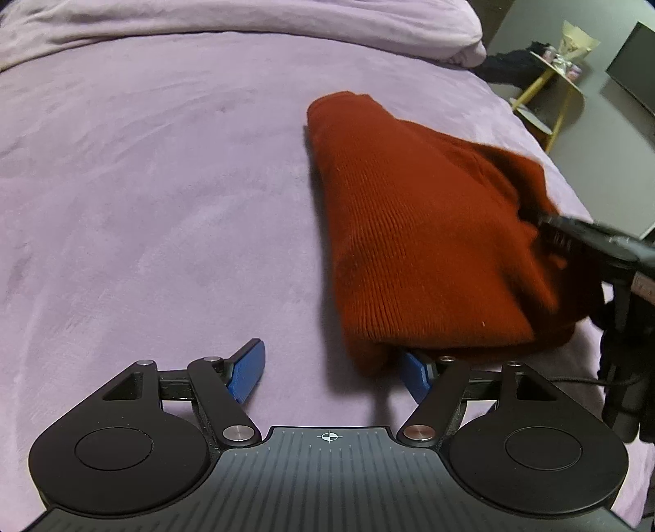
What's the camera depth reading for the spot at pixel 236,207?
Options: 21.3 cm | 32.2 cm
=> 21.3 cm
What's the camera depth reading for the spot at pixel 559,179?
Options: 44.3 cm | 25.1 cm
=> 44.3 cm
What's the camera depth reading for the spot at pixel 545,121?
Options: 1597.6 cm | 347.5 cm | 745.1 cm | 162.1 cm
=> 162.1 cm
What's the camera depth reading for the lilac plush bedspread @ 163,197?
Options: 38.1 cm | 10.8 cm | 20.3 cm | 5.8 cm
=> 20.3 cm
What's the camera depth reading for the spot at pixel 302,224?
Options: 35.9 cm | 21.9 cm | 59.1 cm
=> 21.9 cm
